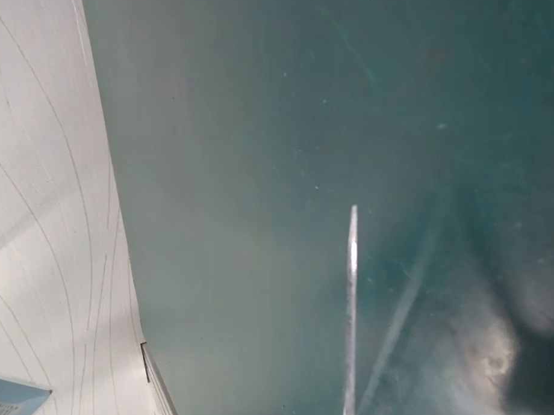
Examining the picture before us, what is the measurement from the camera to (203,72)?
24.0cm

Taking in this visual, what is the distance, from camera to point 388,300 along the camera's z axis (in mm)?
119

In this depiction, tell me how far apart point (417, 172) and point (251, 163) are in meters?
0.106

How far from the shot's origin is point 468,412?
9.4cm

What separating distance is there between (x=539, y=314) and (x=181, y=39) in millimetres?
249

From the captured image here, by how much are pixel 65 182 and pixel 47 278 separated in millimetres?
145

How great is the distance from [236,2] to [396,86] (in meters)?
0.108

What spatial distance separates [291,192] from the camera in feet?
0.546

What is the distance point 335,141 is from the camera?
0.134 m

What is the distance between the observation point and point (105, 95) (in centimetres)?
60.5

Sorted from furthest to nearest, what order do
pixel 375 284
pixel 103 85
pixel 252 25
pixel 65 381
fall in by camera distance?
pixel 65 381 > pixel 103 85 > pixel 252 25 > pixel 375 284

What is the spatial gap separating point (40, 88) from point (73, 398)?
48.4 centimetres

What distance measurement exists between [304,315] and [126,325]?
673mm

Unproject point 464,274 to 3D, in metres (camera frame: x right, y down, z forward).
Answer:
(0.046, 0.015, 0.092)

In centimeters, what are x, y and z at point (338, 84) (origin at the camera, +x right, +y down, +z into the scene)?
(2.0, -3.5, 12.9)

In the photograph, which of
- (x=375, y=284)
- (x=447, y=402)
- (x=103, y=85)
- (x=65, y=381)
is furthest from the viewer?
(x=65, y=381)

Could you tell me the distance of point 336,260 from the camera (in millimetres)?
143

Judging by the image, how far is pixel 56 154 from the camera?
656mm

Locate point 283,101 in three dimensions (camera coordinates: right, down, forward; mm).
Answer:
(4, -37, 162)

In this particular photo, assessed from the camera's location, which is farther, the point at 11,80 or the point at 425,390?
the point at 11,80

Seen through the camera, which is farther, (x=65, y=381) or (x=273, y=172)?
(x=65, y=381)

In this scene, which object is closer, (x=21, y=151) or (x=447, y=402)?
(x=447, y=402)

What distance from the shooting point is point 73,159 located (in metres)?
0.665
